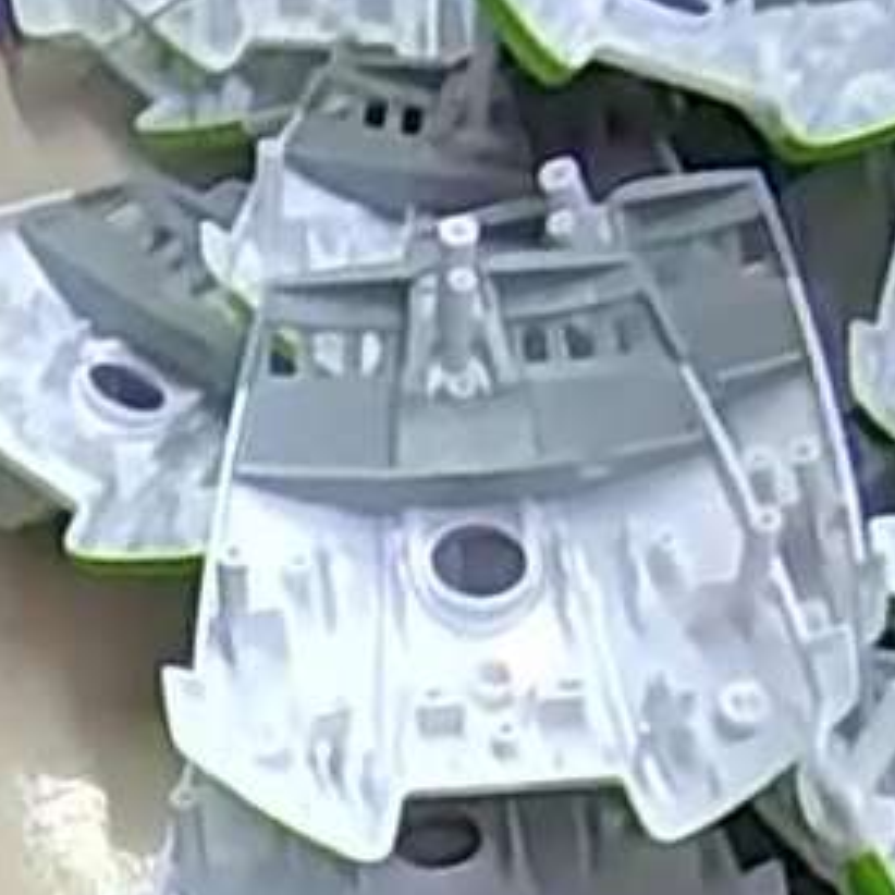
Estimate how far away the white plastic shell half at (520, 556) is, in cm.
38.6
